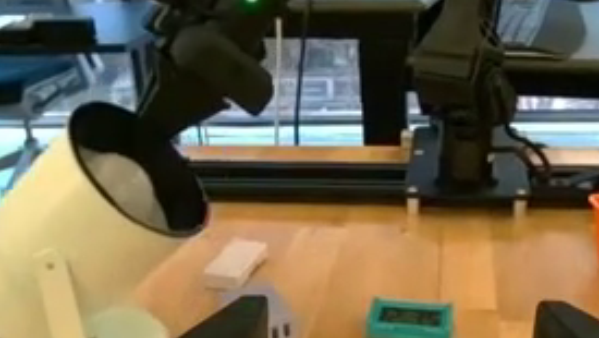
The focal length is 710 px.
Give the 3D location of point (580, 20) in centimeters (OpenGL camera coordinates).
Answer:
(47.7, 25.0, -118.4)

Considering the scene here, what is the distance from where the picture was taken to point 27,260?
43.0 centimetres

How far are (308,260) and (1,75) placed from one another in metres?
2.299

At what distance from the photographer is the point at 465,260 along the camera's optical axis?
620mm

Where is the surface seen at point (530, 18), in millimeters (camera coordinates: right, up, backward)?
(384, 248, -1164)

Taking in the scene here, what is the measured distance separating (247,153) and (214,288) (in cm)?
30.6

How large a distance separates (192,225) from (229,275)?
14.4 cm

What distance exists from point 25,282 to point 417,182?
0.417 meters

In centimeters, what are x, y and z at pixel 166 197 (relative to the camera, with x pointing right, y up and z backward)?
(-9.0, -2.0, -48.9)

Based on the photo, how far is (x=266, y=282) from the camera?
60.9cm

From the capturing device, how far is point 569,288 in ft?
1.852

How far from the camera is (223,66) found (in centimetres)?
41.9

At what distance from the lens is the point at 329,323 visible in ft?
1.785

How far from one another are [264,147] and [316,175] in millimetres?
128

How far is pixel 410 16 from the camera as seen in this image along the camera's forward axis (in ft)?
3.505

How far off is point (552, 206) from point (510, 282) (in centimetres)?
15.9

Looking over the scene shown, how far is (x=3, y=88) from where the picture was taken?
258.9 cm

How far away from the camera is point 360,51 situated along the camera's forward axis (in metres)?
1.117
